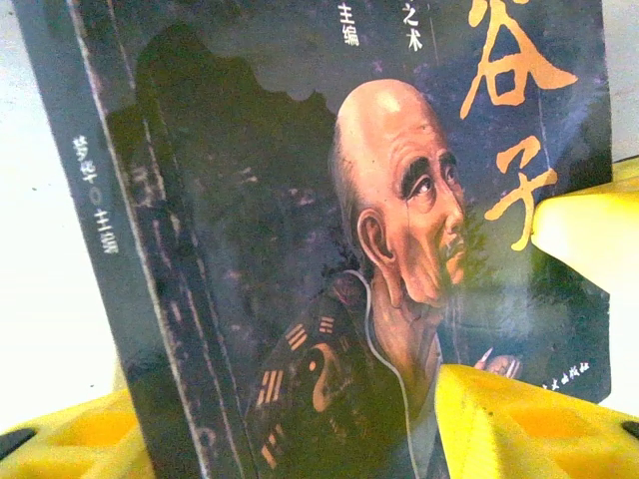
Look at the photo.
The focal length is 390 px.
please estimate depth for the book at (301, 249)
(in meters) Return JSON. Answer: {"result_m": 0.076}
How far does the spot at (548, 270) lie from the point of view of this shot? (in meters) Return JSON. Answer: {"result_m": 0.126}
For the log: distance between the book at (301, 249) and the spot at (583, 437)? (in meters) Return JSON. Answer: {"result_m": 0.055}
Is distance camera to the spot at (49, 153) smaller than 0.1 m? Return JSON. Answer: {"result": true}
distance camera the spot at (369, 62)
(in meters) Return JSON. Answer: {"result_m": 0.084}
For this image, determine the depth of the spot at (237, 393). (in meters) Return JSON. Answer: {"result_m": 0.066}
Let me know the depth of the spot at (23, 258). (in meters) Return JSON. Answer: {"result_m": 0.076}
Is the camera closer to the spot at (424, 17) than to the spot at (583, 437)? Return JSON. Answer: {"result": false}
